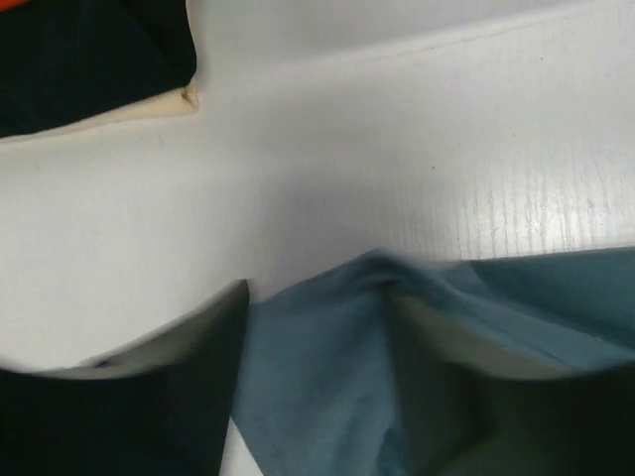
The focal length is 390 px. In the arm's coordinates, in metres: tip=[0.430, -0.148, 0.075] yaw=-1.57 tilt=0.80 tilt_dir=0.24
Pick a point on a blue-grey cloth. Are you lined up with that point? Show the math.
Blue-grey cloth: pixel (316, 407)
Spot straight below the gripper: (342, 265)
Error right in the image ≈ -0.012 m
Error up in the image ≈ -0.073 m
Image right, in the arm's axes = (cos(yaw), sin(yaw)) = (cos(-1.57), sin(-1.57)) = (0.001, -1.000)
Image up, in the arm's axes = (-sin(yaw), cos(yaw)) = (1.000, 0.001)
Move = error right × image right + error up × image up = -0.012 × (0.001, -1.000) + (-0.073) × (1.000, 0.001) = (-0.073, 0.012) m
Goal = tip + move = (0.430, -0.148) + (-0.073, 0.012) = (0.357, -0.136) m
Distance to move = √((-0.073)² + 0.012²) = 0.074 m
Lined up (within 0.02 m)? 0.074 ≥ 0.02, so no
